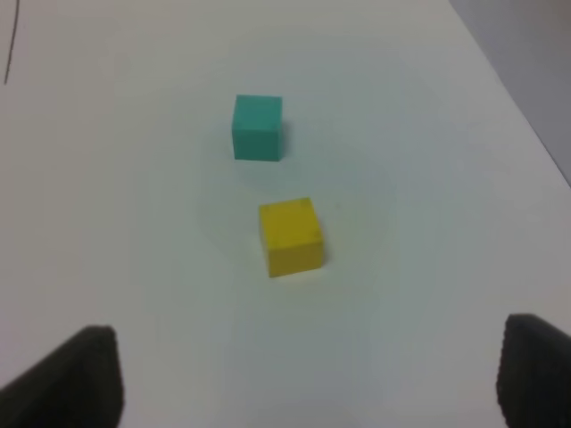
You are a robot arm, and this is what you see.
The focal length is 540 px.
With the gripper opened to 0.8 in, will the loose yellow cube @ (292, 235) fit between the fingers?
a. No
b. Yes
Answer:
a. No
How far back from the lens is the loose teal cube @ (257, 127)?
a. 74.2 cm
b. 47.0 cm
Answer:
b. 47.0 cm
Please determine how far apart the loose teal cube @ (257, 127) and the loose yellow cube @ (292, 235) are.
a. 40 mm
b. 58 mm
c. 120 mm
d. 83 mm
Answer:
c. 120 mm
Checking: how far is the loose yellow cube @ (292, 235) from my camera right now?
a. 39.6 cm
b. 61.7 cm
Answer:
a. 39.6 cm
